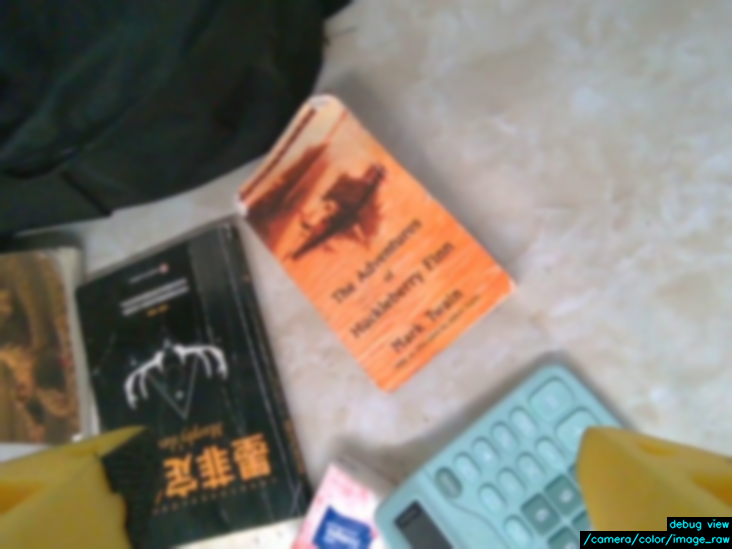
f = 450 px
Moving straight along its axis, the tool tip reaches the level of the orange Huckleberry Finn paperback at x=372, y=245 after 19 centimetres.
